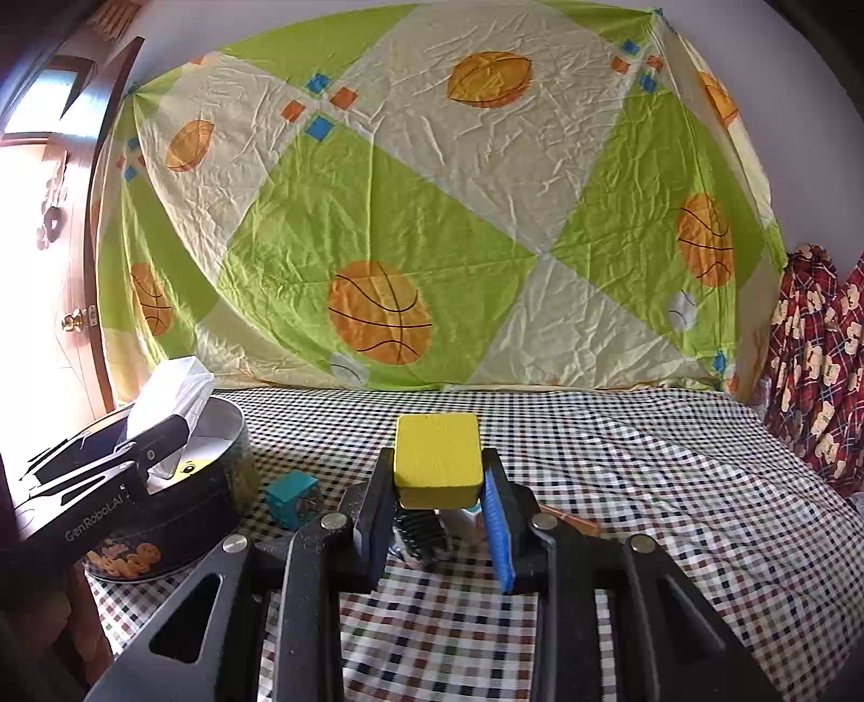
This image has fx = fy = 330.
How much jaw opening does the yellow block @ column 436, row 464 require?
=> That'd be about 2.9 cm.
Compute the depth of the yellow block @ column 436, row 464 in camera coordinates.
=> Maybe 10.6 cm.
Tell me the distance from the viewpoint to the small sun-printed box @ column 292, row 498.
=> 22.8 cm.
